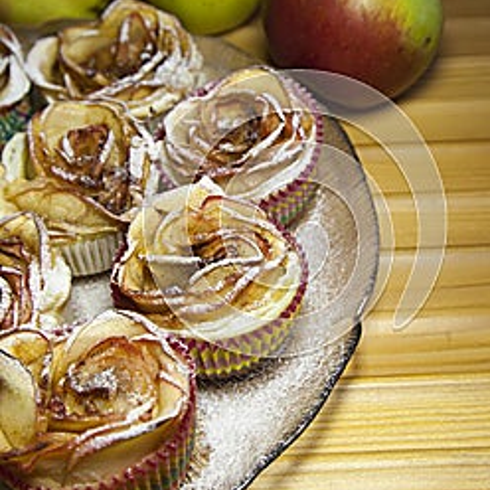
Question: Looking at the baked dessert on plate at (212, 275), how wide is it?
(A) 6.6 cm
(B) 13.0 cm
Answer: (A) 6.6 cm

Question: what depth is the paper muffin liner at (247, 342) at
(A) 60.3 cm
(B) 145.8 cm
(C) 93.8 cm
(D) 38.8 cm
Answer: (A) 60.3 cm

